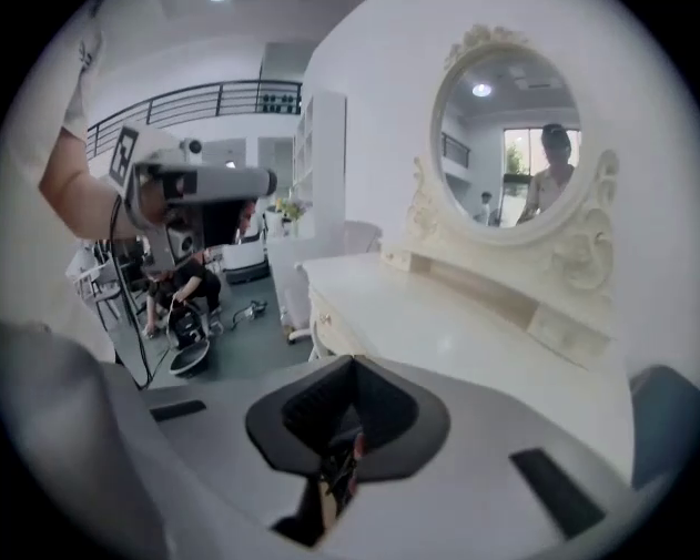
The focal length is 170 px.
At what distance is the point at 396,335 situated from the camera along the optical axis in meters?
0.306

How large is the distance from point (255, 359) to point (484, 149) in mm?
1576

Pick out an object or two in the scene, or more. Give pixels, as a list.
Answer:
- oval mirror [515,141]

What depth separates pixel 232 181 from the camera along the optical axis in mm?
100

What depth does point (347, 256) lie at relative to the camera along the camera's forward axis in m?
0.770

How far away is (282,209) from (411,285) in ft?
3.692

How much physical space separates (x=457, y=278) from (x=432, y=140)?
19.80 inches

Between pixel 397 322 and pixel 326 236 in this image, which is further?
pixel 326 236

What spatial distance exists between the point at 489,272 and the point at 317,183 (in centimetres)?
118.0

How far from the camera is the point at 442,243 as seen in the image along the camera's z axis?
538 mm

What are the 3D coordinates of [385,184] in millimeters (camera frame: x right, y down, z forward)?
(184, -494, 787)

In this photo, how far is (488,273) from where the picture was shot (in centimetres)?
35.6

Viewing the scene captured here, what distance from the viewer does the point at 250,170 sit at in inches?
3.98

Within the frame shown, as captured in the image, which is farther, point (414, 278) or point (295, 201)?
point (295, 201)

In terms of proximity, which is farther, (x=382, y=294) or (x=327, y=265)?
(x=327, y=265)

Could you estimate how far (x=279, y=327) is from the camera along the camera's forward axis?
1.338 m

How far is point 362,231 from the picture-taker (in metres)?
1.031

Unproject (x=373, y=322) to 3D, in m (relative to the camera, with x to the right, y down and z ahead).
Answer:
(0.049, 0.089, 0.345)
